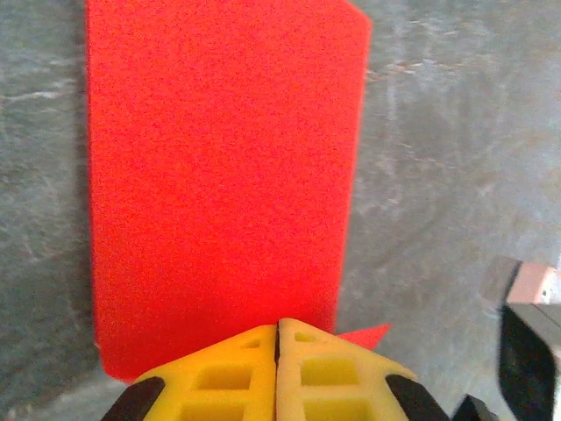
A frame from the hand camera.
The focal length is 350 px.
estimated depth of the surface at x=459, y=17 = 18.6 centimeters.
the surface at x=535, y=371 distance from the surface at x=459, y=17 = 17.5 centimeters.
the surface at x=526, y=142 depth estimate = 30.5 centimeters.
